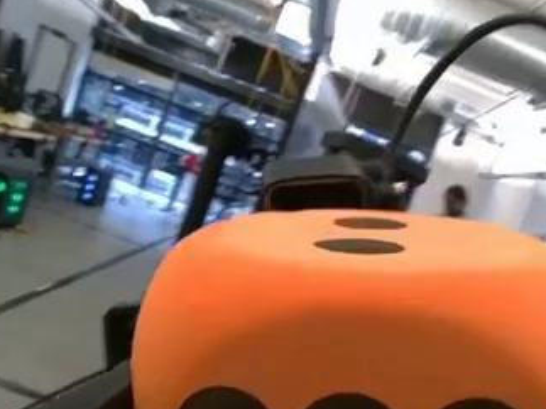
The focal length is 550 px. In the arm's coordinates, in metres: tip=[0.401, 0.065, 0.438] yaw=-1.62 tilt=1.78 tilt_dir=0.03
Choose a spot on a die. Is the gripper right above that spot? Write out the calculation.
Die: pixel (364, 355)
Going straight down, the gripper lands at: (357, 371)
Error right in the image ≈ -0.006 m
Error up in the image ≈ -0.031 m (measured parallel to the ground, though from here the point appears above the landing spot)
Image right, in the arm's axes = (cos(yaw), sin(yaw)) = (cos(-1.62), sin(-1.62)) = (-0.049, -0.999)
Image up, in the arm's axes = (-sin(yaw), cos(yaw)) = (0.999, -0.049)
Move = error right * image right + error up * image up = -0.006 * (-0.049, -0.999) + (-0.031) * (0.999, -0.049) = (-0.031, 0.008) m
Goal = tip + move = (0.401, 0.065) + (-0.031, 0.008) = (0.370, 0.073) m
Length of the move = sqrt((-0.031)^2 + 0.008^2) = 0.032 m
Lined up (within 0.02 m)? 0.032 >= 0.02, so no
